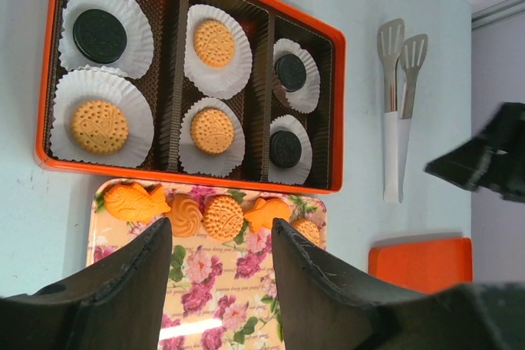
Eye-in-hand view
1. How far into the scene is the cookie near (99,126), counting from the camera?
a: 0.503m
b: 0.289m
b
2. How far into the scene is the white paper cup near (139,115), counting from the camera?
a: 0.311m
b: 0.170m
a
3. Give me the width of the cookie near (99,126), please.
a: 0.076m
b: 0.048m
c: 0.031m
b
